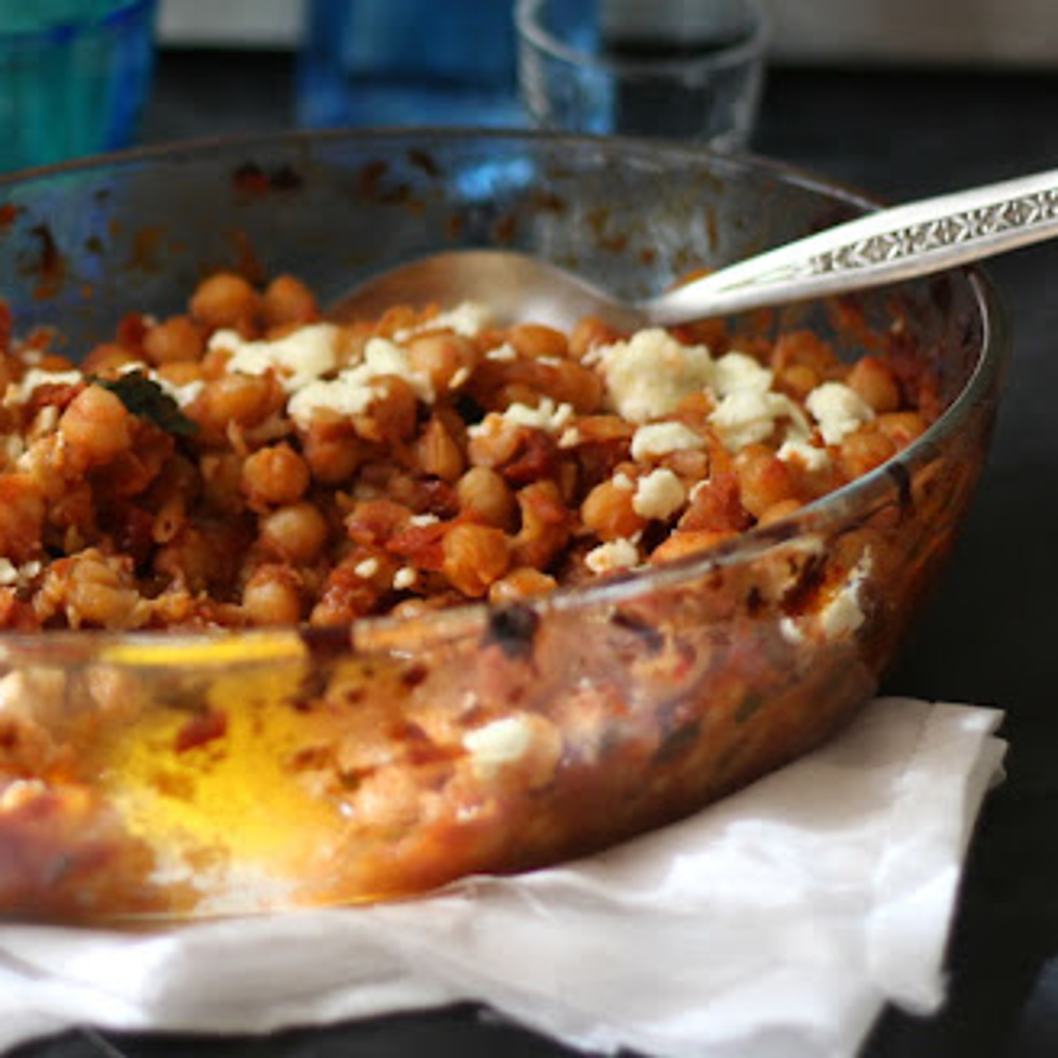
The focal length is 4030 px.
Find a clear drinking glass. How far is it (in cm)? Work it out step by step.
Location: (643, 56)
Edges: (517, 37), (762, 72)
Size in pixels = sqrt((762 - 517)^2 + (72 - 37)^2) = 247 px
Real size: about 5.5 cm
Distance from the camera = focal length * real size / size in pixels = 4030 * 5.5 / 247 = 89.7 cm
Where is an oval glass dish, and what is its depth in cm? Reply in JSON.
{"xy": [246, 701], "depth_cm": 63.7}
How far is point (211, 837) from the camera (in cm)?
65.0
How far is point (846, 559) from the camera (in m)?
0.67
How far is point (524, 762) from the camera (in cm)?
65.1
